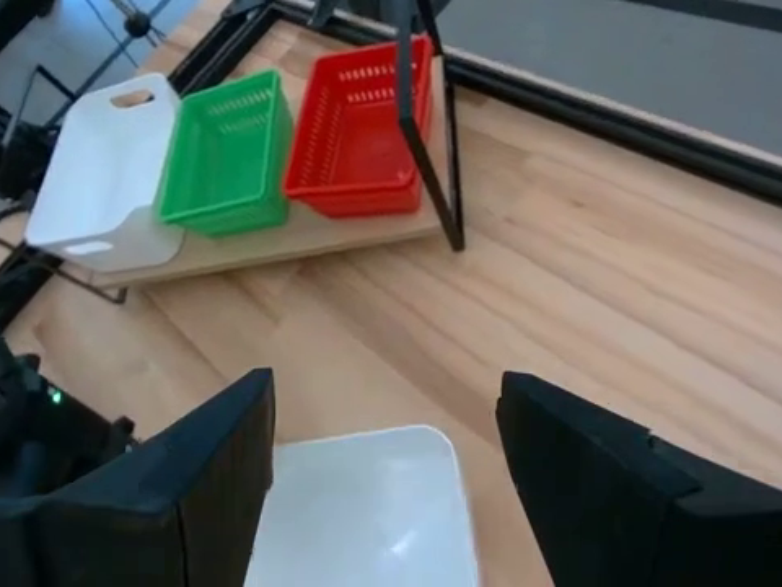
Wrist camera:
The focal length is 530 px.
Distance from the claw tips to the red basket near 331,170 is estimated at 42.0 cm.
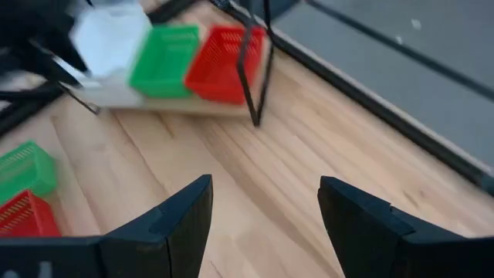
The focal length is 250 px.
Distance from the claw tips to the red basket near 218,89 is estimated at 35.6 cm.
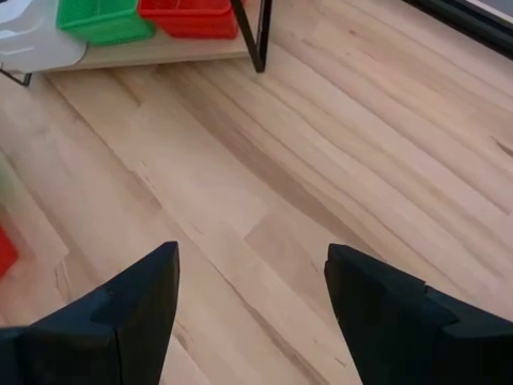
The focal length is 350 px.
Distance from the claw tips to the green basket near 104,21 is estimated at 40.7 cm.
